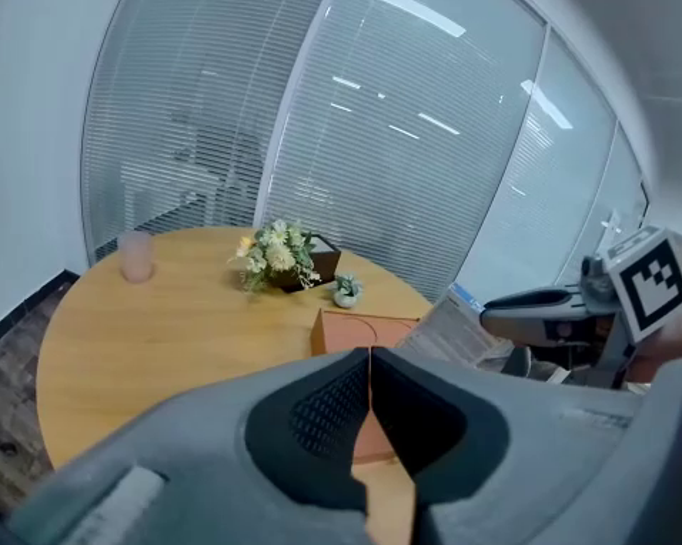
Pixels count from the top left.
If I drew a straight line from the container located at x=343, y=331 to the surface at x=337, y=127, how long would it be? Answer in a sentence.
The direct distance between the container located at x=343, y=331 and the surface at x=337, y=127 works out to 785 mm.
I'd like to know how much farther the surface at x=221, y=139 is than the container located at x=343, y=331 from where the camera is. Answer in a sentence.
The distance from the camera to the surface at x=221, y=139 exceeds that to the container located at x=343, y=331 by 339 mm.
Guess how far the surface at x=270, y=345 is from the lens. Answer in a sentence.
The surface at x=270, y=345 is at a depth of 422 mm.
